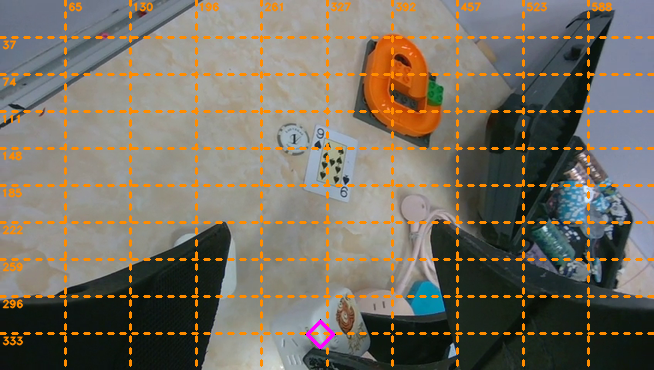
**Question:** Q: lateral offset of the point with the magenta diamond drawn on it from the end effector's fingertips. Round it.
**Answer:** Left: 1 centimeter

